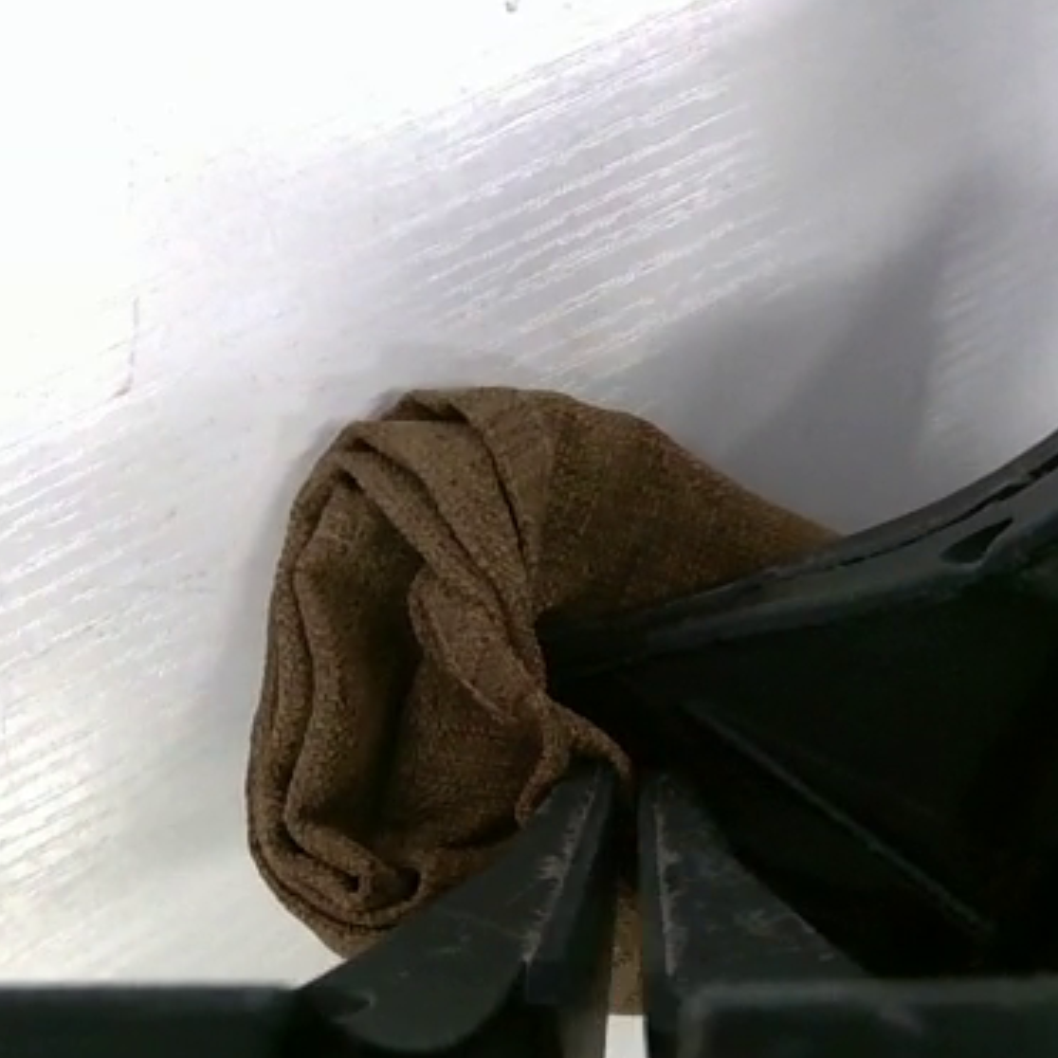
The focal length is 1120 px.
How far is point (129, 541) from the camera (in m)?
0.145
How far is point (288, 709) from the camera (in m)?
0.146
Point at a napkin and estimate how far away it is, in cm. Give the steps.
Position in the image: (396, 652)
Edge pixels: (257, 866), (638, 421)
Size in pixels = √((638 - 257)² + (866 - 421)²) = 586 px
Actual size ≈ 8.0 cm
Depth = focal length × actual size / size in pixels = 1120 × 8.0 / 586 = 15.3 cm
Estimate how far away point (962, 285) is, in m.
0.178
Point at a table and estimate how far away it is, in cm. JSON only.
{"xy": [100, 251], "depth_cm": 13.2}
